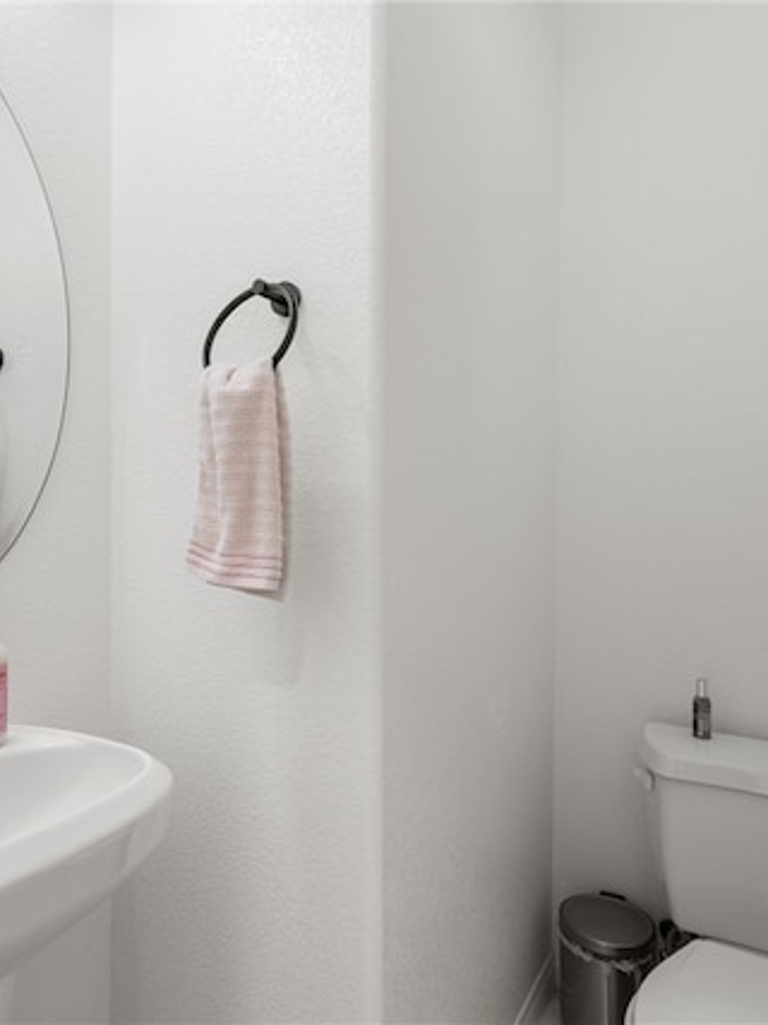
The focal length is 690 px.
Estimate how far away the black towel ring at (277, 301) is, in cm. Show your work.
Edge pixels: (207, 328), (298, 328)
Physical size ≈ 12.6 cm
Size in pixels = 298 − 207 = 91 px
Distance = focal length × physical size / size in pixels = 690 × 12.6 / 91 = 95.5 cm
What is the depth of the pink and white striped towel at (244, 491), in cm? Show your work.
Edge pixels: (252, 362), (237, 591)
Physical size ≈ 30.4 cm
Size in pixels = √((252 − 237)² + (591 − 362)²) = 229 px
Distance = focal length × physical size / size in pixels = 690 × 30.4 / 229 = 91.6 cm
